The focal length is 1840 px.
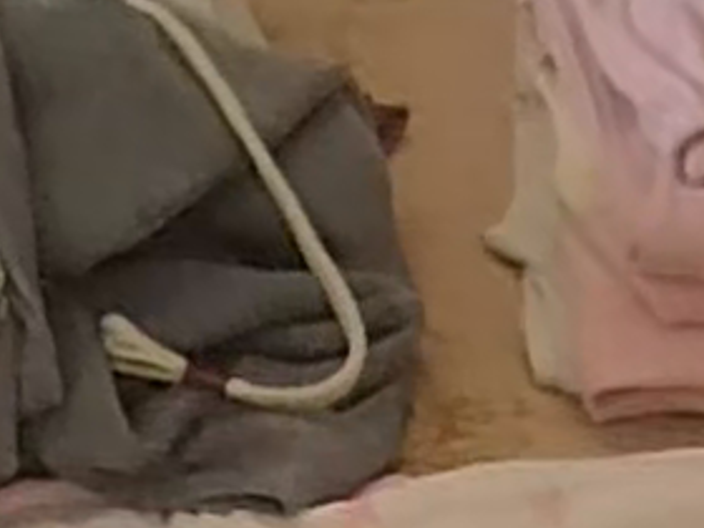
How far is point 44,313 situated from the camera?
728 mm

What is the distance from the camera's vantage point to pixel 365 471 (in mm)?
730

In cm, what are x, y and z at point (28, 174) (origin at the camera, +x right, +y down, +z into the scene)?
(-13.2, -3.6, 75.1)

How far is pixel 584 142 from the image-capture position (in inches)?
33.69

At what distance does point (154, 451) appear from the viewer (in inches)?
29.04

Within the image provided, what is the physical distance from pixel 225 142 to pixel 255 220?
36 millimetres

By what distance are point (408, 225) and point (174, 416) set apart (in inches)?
7.48

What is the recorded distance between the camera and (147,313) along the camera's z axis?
789 mm

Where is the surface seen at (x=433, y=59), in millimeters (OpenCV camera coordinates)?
(45, -113, 1014)

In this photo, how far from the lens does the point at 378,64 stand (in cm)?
102.0

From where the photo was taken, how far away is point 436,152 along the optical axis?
93.7cm

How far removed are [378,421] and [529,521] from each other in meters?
0.092

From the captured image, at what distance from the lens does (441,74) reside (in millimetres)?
1002

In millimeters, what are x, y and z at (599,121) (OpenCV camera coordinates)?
(116, -66, 856)

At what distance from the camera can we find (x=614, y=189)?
0.795m
